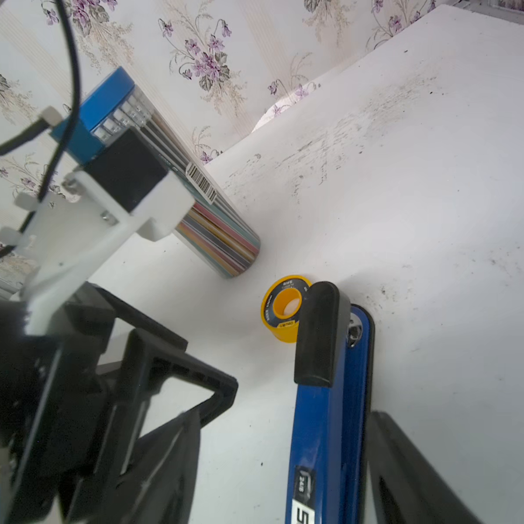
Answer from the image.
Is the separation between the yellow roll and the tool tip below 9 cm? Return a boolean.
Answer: False
